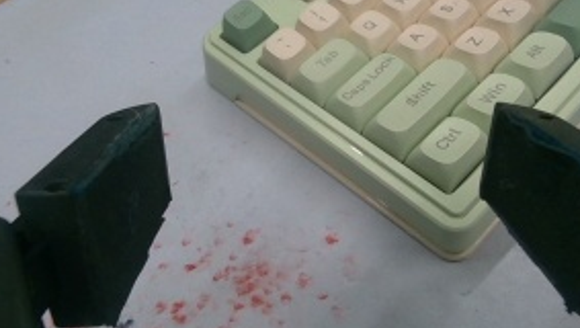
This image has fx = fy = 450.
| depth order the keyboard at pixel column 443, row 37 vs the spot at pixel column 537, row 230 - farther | the keyboard at pixel column 443, row 37 |
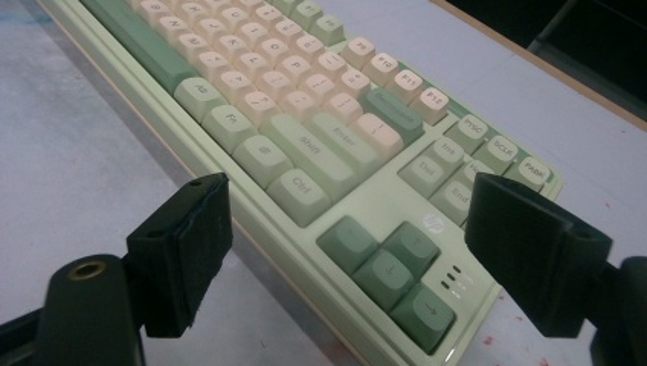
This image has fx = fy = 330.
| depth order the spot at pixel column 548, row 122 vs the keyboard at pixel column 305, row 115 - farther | the spot at pixel column 548, row 122 |
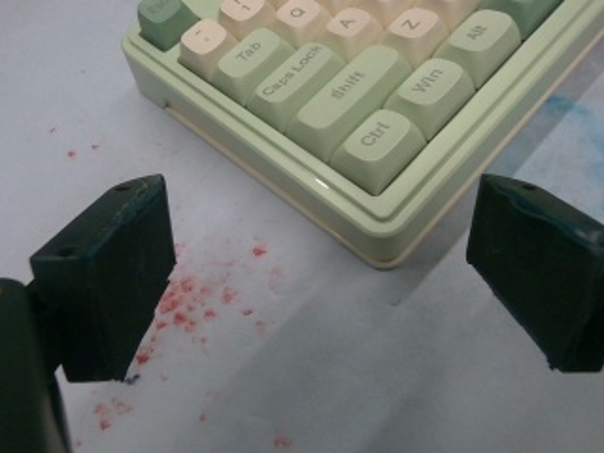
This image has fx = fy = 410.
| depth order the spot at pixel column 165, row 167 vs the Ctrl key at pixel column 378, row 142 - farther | the spot at pixel column 165, row 167 |
